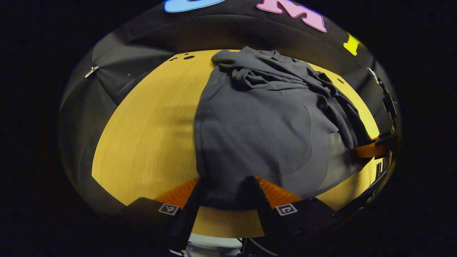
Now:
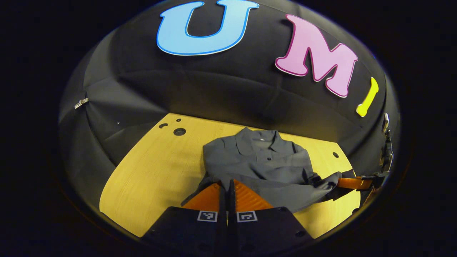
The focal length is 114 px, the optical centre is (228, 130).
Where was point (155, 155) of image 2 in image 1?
[170, 74]
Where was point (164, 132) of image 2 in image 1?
[177, 64]
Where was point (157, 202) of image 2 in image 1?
[172, 94]
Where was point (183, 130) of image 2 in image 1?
[193, 59]
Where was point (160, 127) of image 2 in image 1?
[171, 63]
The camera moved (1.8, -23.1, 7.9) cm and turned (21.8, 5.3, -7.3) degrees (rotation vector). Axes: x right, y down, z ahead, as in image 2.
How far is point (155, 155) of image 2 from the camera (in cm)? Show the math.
Match in image 1: (170, 74)
Lens distortion: too large to triangulate
Estimated depth ≈ 33.1 cm
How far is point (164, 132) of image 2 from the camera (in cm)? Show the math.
Match in image 1: (177, 64)
Lens distortion: too large to triangulate
Estimated depth ≈ 44.4 cm
